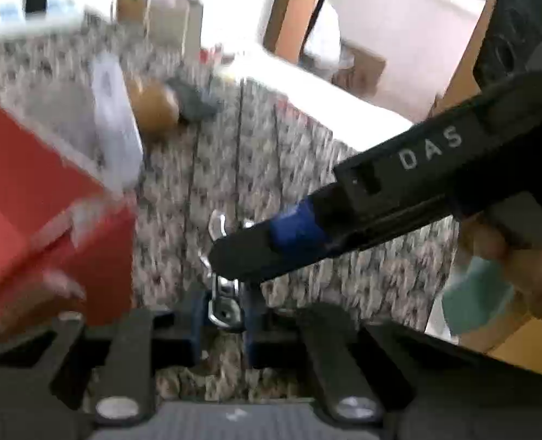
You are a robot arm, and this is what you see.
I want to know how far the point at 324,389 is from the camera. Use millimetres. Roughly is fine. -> 67
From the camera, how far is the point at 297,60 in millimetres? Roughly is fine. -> 1826
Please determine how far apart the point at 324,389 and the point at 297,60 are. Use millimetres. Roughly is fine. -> 1931
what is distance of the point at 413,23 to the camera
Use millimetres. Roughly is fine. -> 2100
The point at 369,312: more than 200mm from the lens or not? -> yep
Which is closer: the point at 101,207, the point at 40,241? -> point at 40,241
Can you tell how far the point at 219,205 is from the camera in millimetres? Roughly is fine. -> 385
